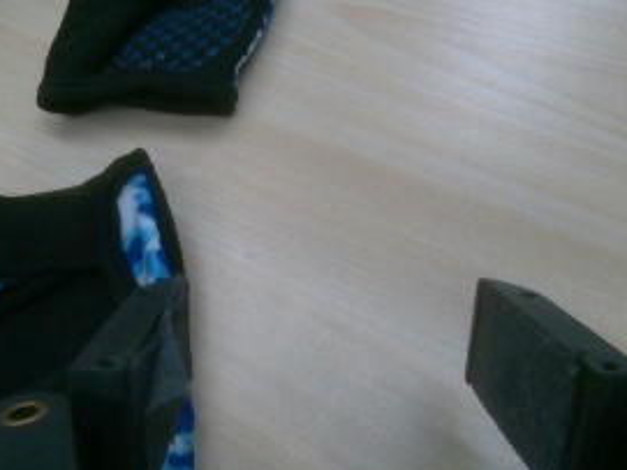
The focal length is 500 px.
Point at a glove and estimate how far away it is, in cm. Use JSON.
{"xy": [153, 54], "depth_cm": 17.6}
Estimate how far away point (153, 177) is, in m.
0.15
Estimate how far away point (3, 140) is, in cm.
18.0
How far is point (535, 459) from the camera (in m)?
0.08
